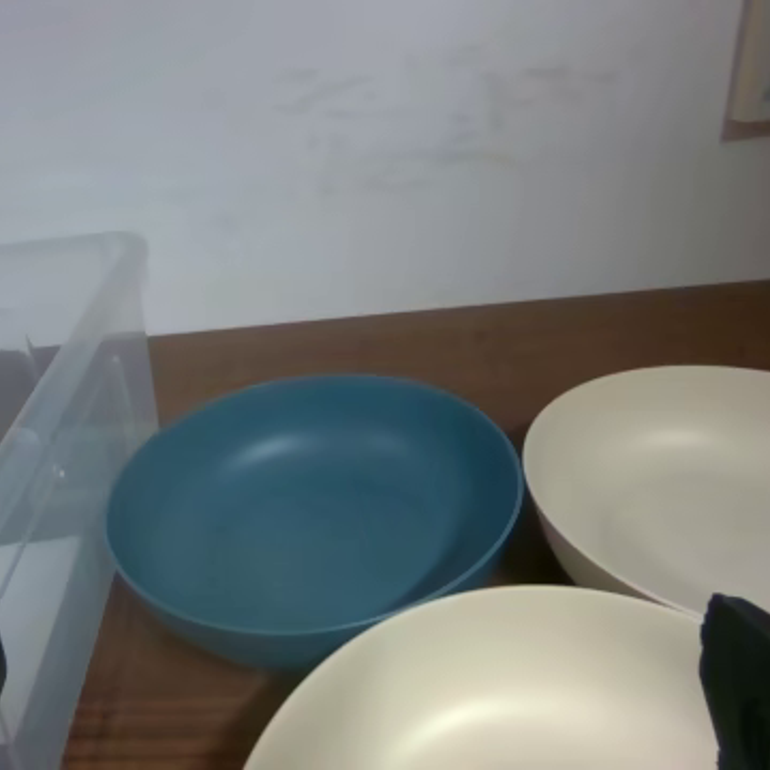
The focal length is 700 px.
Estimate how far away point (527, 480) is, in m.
0.321
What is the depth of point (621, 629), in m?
0.252
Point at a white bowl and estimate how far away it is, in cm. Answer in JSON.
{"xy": [743, 482], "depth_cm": 37.8}
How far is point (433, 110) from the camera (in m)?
0.541
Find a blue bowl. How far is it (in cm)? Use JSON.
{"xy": [315, 503], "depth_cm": 39.3}
